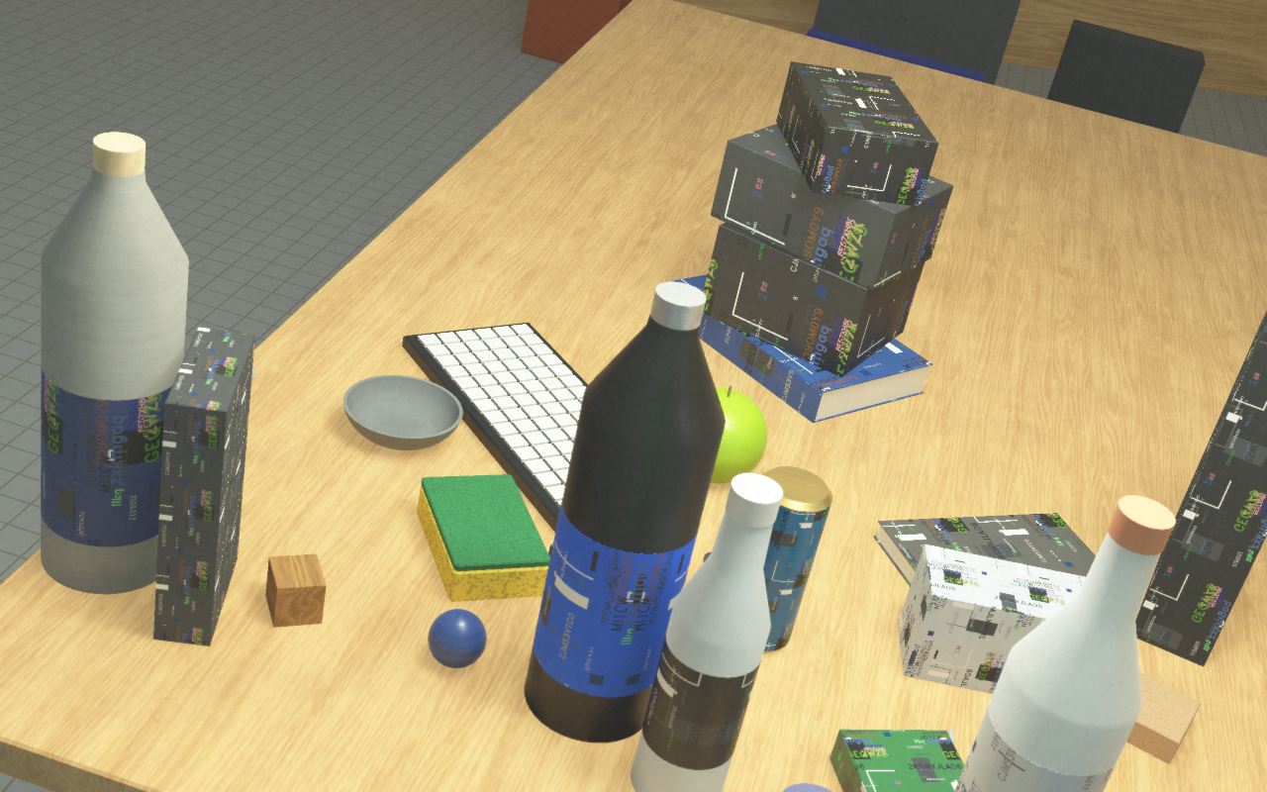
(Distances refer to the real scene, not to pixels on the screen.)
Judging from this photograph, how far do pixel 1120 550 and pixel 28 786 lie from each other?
1298 mm

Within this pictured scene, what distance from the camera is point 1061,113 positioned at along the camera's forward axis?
244.2 cm

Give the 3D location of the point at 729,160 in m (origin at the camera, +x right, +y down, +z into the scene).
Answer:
(0.089, -0.219, 1.466)

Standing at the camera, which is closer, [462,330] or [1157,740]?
[1157,740]

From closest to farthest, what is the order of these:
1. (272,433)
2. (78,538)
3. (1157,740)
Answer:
(78,538) → (1157,740) → (272,433)

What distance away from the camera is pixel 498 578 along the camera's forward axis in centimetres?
112.8

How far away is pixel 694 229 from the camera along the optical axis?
178.5 cm

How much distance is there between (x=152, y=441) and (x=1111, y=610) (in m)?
0.60

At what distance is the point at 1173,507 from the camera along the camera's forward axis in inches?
56.87

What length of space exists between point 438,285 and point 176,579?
0.59 meters

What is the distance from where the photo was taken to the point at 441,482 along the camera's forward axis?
119.4cm

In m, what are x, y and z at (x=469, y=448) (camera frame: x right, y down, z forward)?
(-0.136, 0.044, 1.304)

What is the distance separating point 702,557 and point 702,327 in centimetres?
37.1

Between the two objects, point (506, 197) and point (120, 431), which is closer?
point (120, 431)

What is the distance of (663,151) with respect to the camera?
1975 millimetres

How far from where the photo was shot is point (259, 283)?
274.8 cm

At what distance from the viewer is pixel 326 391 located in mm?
1339
